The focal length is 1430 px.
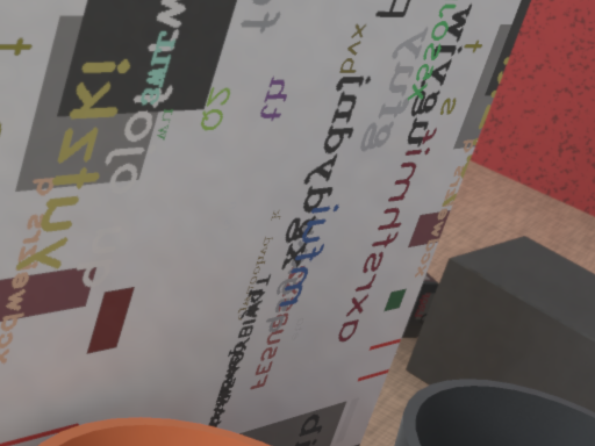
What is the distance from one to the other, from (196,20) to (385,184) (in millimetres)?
99

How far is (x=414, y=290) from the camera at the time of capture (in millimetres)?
412

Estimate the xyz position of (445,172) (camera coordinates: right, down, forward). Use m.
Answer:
(0.041, -0.014, 0.393)

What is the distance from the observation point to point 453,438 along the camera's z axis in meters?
0.355

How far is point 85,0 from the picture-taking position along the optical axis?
264 mm

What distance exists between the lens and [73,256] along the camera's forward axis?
11.66 inches

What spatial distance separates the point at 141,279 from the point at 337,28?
0.072 metres

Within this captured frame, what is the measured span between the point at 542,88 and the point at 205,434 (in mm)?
602

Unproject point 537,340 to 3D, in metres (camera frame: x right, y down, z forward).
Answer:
(0.096, 0.047, 0.574)

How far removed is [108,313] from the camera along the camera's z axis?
1.029 feet

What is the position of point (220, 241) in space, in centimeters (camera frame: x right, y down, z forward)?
(-1.8, 0.4, 33.1)

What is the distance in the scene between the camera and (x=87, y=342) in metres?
0.313

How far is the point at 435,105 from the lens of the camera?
0.372 m

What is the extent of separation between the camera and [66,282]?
29.9cm

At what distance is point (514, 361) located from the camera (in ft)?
1.908
